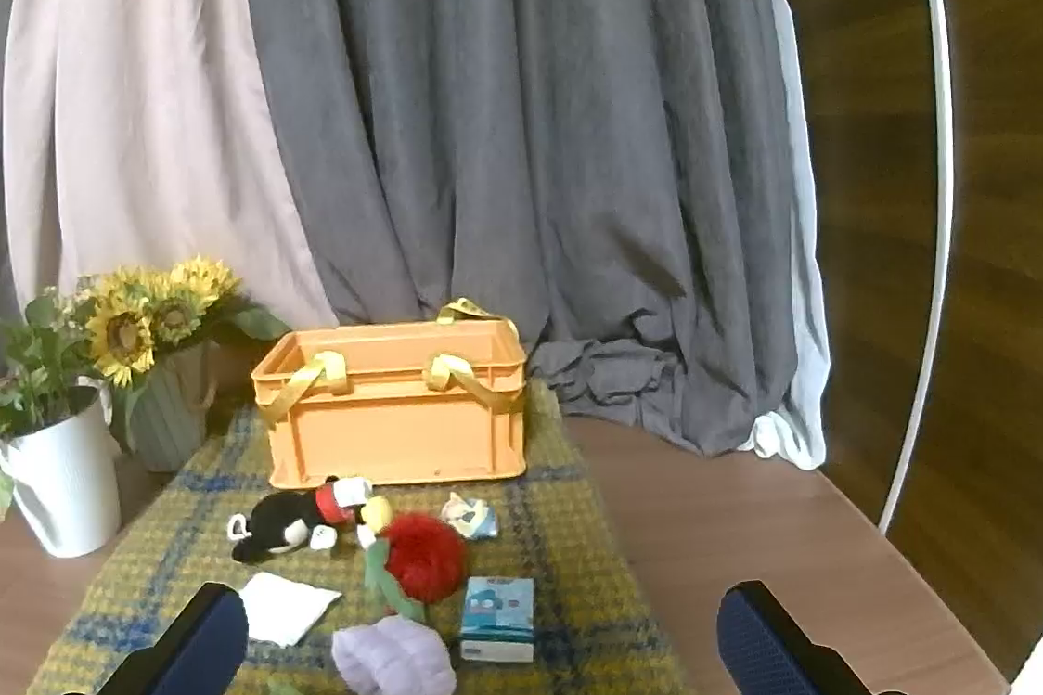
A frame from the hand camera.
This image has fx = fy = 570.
If a slot were just wide enough for the orange crate at pixel 377,401 to pass through, could the red fluffy toy pass through it too? -> yes
If both were moved onto an empty tray, which would take up less of its surface, the red fluffy toy or the orange crate at pixel 377,401? -> the red fluffy toy
